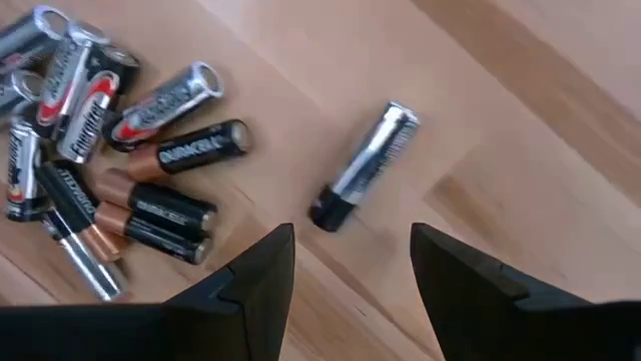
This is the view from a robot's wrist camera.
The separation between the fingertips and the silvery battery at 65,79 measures 12.4 cm.
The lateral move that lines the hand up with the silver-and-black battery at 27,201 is 14.2 cm left.
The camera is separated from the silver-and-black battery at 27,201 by 14.1 cm.
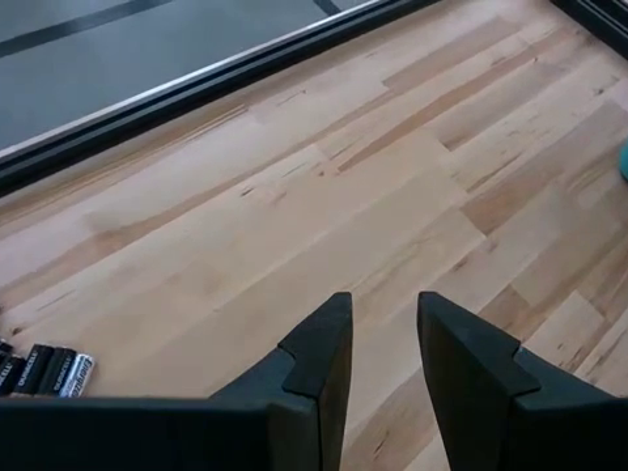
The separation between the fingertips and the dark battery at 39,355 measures 28.6 cm.
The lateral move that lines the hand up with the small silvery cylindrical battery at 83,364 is 19.4 cm left.
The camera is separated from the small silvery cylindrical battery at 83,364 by 28.7 cm.
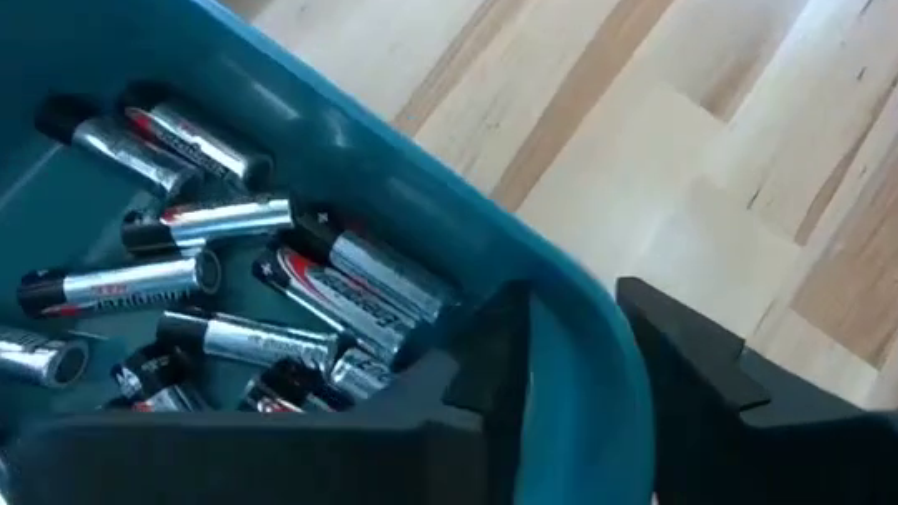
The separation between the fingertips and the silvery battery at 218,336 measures 11.0 cm.
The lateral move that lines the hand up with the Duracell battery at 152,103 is 12.4 cm left.
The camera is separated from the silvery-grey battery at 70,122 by 16.1 cm.
